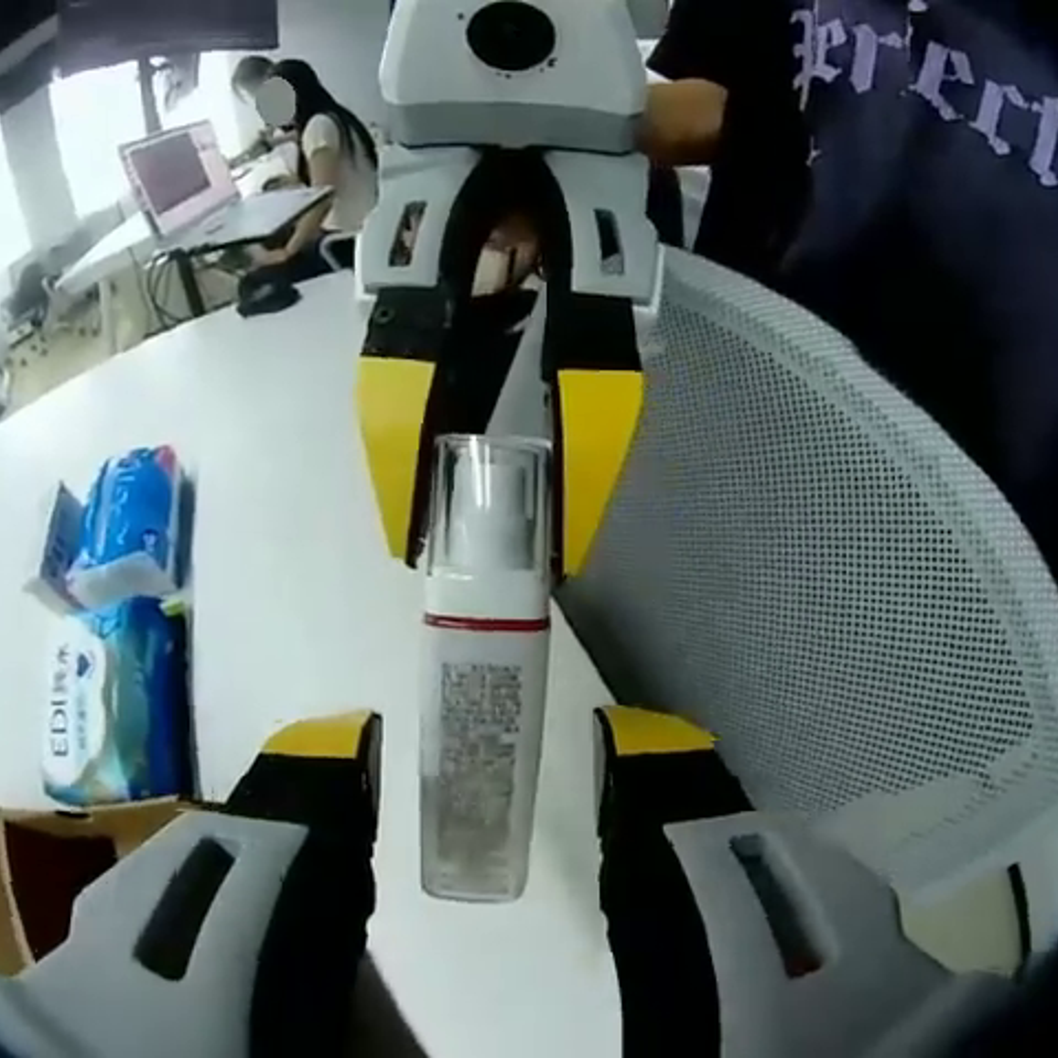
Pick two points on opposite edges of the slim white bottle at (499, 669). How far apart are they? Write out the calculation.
Actual size ≈ 2.6 cm
Opposite edges: (422, 666), (547, 671)
Size in the image = √((547 − 422)² + (671 − 666)²) = 125 px
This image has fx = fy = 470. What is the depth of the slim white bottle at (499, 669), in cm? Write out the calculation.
Distance = focal length × actual size ÷ size in the image = 470 × 2.6 ÷ 125 = 9.8 cm
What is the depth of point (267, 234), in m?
0.597
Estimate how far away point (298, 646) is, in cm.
28.2
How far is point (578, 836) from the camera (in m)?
0.205
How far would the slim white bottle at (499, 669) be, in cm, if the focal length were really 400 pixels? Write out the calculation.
Distance = focal length × actual size ÷ size in the image = 400 × 2.6 ÷ 125 = 8.3 cm
